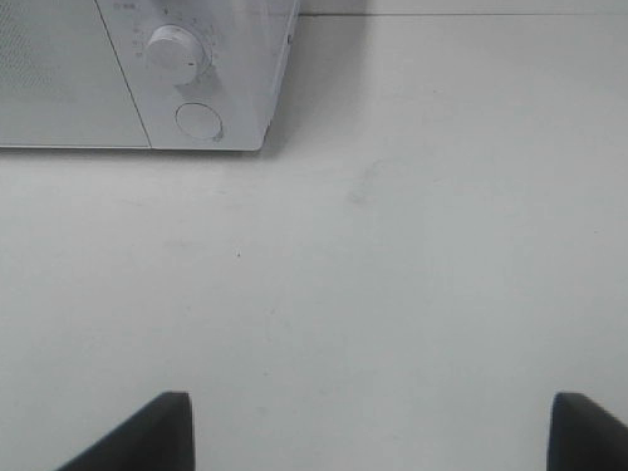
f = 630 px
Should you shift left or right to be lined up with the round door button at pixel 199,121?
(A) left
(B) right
A
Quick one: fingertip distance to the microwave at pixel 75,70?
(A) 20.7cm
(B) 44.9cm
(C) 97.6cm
B
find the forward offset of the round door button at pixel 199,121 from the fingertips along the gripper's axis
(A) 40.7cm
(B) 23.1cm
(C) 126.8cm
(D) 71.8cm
A
